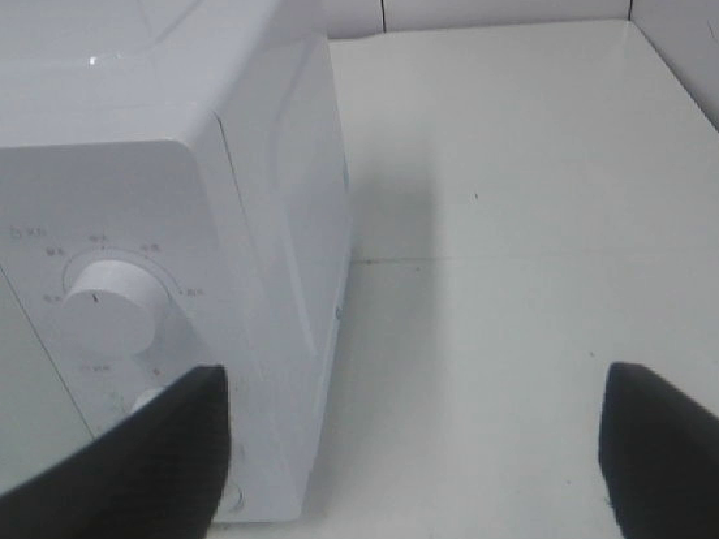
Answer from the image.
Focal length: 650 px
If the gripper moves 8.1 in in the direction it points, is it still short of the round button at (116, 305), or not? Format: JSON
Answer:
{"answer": false}
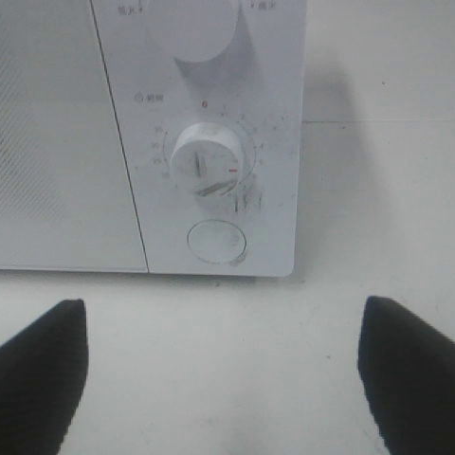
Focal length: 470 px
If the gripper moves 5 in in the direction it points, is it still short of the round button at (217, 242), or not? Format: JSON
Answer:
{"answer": true}
